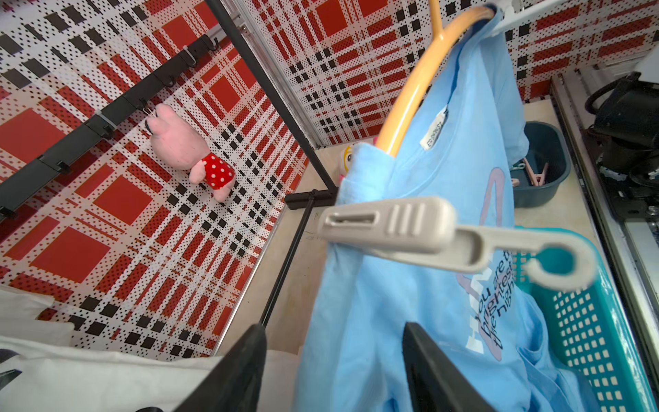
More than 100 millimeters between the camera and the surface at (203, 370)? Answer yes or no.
Yes
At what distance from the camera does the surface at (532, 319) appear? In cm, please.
32 centimeters
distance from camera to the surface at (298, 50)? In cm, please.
73 centimeters
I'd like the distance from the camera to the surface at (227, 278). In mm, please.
658 millimeters
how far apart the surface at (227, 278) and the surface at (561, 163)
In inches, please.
31 inches
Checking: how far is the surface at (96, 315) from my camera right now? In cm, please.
43 centimeters
